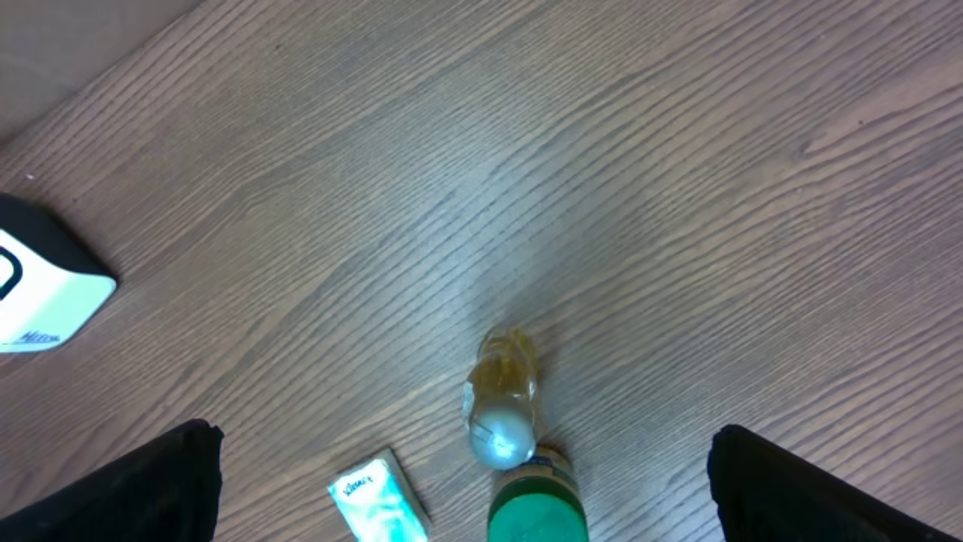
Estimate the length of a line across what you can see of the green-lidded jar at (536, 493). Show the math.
Physical size ≈ 5.6 cm
Opposite edges: (494, 493), (578, 493)
Size in pixels = 578 − 494 = 84 px
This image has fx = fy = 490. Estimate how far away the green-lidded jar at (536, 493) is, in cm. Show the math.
Depth = focal length × physical size ÷ size in pixels = 490 × 5.6 ÷ 84 = 32.7 cm
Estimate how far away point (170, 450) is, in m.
0.078
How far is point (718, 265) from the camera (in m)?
0.377
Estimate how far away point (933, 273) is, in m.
0.364
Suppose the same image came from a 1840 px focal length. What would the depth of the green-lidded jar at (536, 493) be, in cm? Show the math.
Depth = focal length × physical size ÷ size in pixels = 1840 × 5.6 ÷ 84 = 122.7 cm
